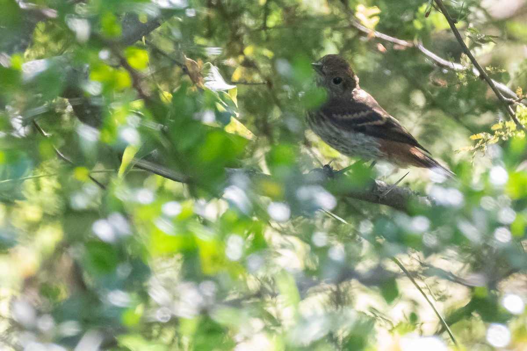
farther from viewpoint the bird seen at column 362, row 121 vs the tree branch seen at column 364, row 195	The bird.
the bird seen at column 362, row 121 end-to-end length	15.4 cm.
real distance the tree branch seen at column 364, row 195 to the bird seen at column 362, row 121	15.7 cm.
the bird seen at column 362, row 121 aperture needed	5.3 cm.
